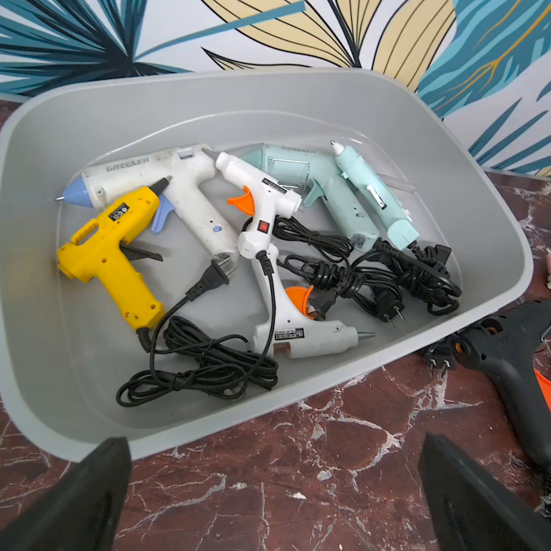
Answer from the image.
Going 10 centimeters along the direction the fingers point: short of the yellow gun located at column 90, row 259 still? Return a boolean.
True
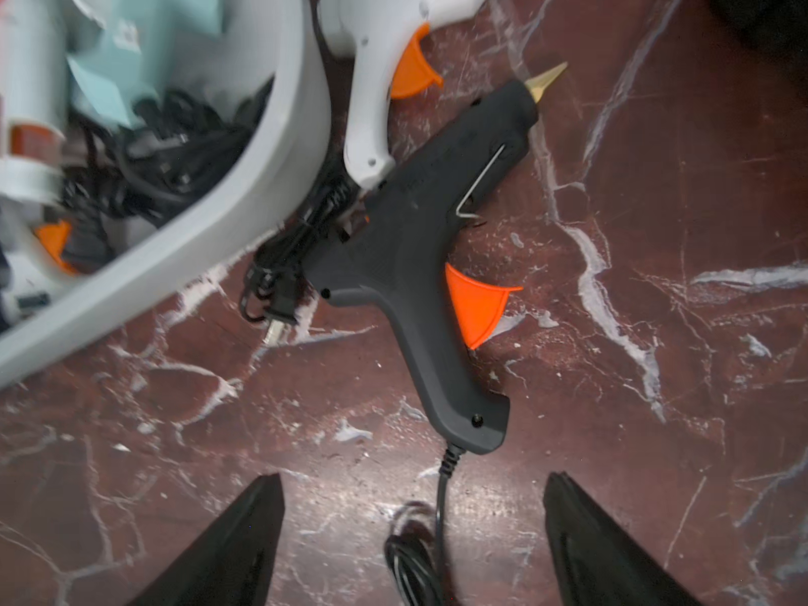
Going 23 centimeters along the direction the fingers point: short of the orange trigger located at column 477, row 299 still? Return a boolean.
False
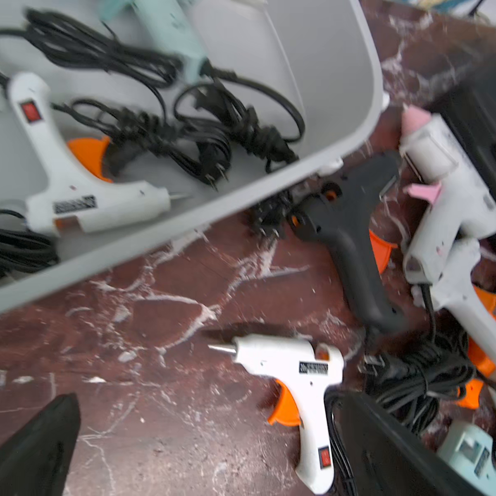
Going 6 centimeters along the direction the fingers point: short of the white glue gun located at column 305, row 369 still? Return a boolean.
True
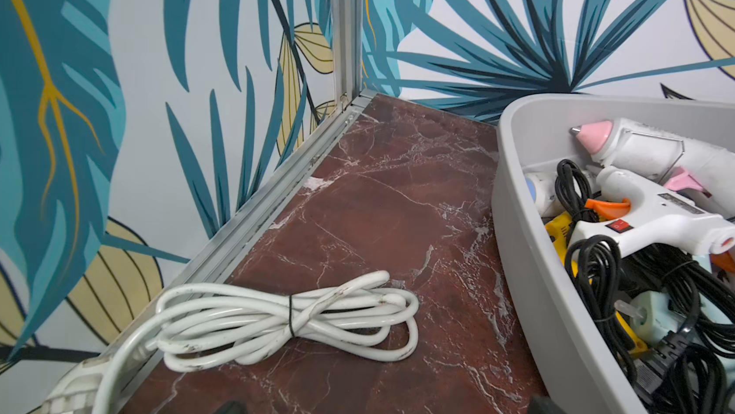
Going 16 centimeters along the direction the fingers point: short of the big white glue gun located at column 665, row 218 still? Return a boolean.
False
